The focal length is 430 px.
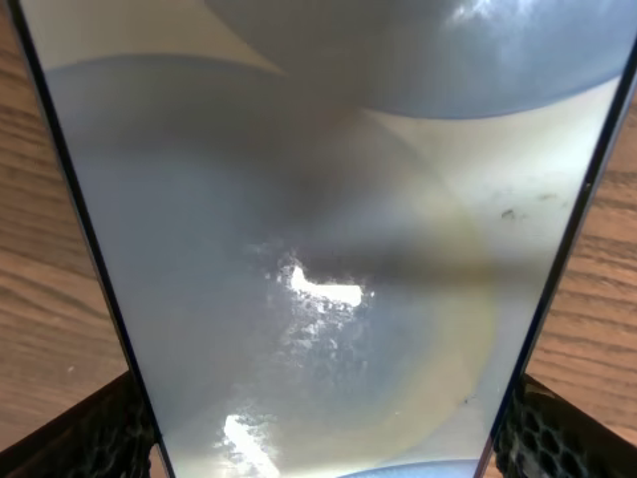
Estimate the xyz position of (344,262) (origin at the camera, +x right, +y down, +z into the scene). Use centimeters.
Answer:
(0.4, 0.4, 7.4)

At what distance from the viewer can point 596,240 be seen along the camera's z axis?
9.9cm

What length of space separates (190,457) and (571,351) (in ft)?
0.341

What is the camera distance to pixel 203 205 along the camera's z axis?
0.231 feet

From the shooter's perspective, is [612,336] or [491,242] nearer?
[491,242]

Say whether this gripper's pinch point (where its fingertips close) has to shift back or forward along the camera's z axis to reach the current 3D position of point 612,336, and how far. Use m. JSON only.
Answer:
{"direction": "forward", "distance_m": 0.020}

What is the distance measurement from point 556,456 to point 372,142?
61 mm

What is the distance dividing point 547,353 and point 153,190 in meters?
0.112

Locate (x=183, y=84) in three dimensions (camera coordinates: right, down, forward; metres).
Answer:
(-0.019, -0.022, 0.063)

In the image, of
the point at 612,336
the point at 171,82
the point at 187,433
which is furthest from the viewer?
the point at 612,336

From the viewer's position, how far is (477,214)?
0.228ft

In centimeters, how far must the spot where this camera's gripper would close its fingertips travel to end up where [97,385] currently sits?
8.8

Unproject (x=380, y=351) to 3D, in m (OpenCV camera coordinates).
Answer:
(0.012, 0.021, 0.081)

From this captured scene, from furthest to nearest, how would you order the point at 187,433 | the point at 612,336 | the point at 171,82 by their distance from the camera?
the point at 612,336 → the point at 187,433 → the point at 171,82

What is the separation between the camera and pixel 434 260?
7.3 cm

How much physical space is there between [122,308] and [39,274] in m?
0.053

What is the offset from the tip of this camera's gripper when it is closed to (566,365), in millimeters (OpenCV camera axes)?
(70, 3, 27)

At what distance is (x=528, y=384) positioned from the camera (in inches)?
3.28

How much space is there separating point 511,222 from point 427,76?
28 millimetres

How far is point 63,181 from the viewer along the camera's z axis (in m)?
0.100

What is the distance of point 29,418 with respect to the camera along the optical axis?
0.507 feet

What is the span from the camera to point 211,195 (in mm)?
70

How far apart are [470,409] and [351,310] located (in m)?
0.035

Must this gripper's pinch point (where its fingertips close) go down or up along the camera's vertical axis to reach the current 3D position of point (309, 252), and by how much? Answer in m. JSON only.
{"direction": "up", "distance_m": 0.032}

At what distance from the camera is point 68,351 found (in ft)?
0.436

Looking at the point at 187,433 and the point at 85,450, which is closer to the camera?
the point at 85,450
